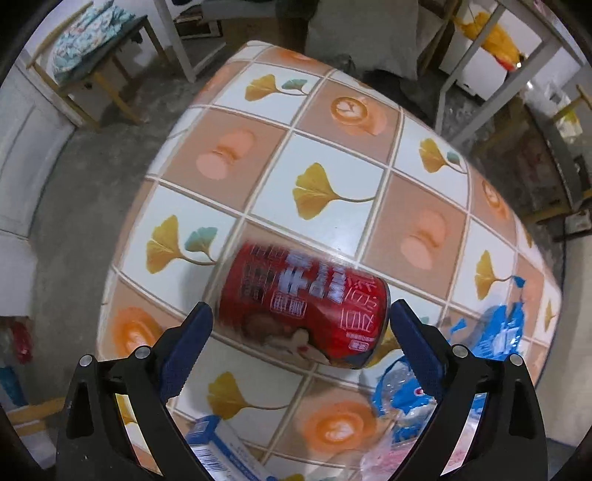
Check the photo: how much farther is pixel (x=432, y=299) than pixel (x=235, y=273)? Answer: 6.3 cm
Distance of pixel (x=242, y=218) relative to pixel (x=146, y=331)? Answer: 14.3 cm
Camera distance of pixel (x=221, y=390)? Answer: 16.4 cm
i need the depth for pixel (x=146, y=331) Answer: 16.6 cm
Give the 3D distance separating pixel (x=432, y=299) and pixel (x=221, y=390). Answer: 21.2 cm
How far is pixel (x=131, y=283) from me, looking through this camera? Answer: 17.2 cm
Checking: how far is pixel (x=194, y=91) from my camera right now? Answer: 78.2 cm
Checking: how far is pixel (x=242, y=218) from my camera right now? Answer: 19.2 cm
